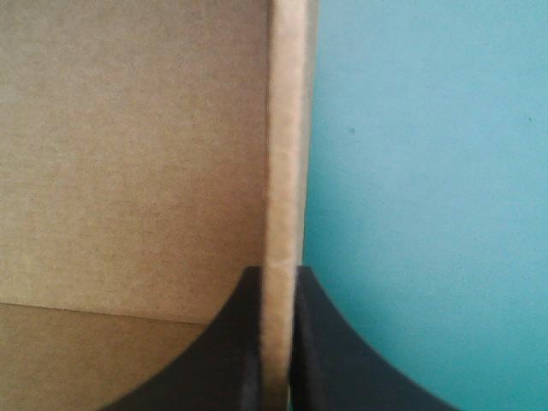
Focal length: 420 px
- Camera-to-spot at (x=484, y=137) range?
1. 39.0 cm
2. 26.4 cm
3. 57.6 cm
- 2. 26.4 cm
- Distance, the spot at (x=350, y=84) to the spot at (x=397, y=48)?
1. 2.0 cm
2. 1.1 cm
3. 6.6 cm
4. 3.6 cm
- 4. 3.6 cm
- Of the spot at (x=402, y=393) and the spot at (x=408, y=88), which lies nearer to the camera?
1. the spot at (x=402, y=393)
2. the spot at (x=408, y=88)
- 1. the spot at (x=402, y=393)
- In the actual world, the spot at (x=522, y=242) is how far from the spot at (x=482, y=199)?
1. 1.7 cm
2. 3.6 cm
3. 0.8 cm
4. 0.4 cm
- 2. 3.6 cm
